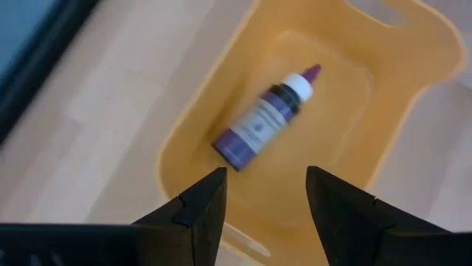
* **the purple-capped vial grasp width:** 31 millimeters
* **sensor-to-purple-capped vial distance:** 191 millimeters
